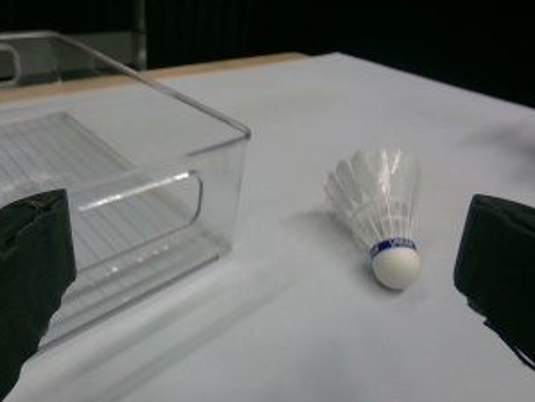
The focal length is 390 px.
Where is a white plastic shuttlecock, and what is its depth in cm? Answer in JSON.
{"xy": [372, 187], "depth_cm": 23.8}
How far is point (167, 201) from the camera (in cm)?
27.7
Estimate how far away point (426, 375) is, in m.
0.18
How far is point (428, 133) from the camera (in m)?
0.44
